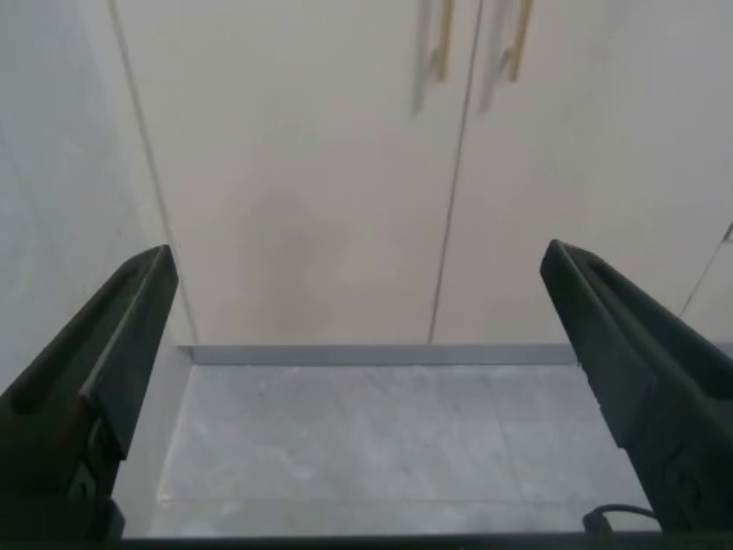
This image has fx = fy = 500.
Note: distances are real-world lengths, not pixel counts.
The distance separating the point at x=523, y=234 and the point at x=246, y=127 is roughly 411 millimeters.
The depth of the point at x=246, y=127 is 604 millimeters.
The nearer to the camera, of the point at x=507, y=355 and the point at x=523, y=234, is the point at x=523, y=234.
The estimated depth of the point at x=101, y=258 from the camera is 566 millimeters.
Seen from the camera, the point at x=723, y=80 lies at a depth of 620 millimeters.
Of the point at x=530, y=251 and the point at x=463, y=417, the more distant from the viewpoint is the point at x=463, y=417.
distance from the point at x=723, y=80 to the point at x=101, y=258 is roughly 764 millimeters
